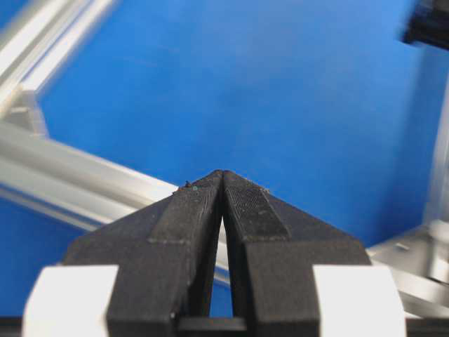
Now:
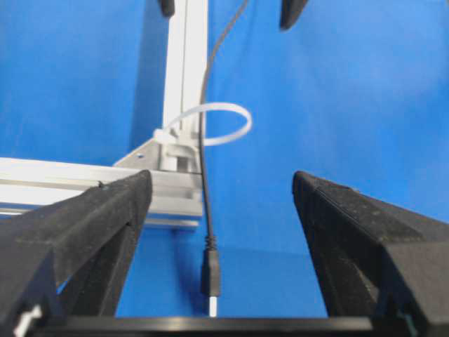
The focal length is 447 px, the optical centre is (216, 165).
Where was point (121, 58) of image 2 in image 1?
[375, 109]
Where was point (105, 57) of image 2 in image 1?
[357, 104]
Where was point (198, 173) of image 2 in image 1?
out of view
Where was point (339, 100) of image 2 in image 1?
out of view
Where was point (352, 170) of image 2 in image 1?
out of view
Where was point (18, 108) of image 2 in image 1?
[247, 147]
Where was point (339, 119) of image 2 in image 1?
out of view
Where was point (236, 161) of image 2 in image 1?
out of view
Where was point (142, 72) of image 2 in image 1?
[400, 132]
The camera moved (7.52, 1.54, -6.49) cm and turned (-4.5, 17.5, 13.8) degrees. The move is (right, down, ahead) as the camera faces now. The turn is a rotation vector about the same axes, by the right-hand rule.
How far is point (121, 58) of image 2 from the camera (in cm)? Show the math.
Same point in image 1: (375, 109)
Lens distortion: small
With the camera's turn undone = (375, 109) rotated by (4.5, -17.5, -13.8) degrees = (214, 58)
Parallax in x = 214 - 121 = 93 px
Pixels from centre = 214 - 216 = -2 px
Depth = (focal length * move right - pixels from centre * move ahead) / parallax = (447 * 7.52 - (-2) * (-6.49)) / 93 = (3361.44 - 12.98) / 93 = 3348.46 / 93 = 36.0 cm
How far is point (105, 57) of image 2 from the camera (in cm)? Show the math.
Same point in image 1: (357, 104)
Lens distortion: small
With the camera's turn undone = (357, 104) rotated by (4.5, -17.5, -13.8) degrees = (196, 56)
Parallax in x = 196 - 105 = 91 px
Pixels from centre = 196 - 216 = -20 px
Depth = (focal length * move right - pixels from centre * move ahead) / parallax = (447 * 7.52 - (-20) * (-6.49)) / 91 = (3361.44 - 129.8) / 91 = 3231.64 / 91 = 35.5 cm
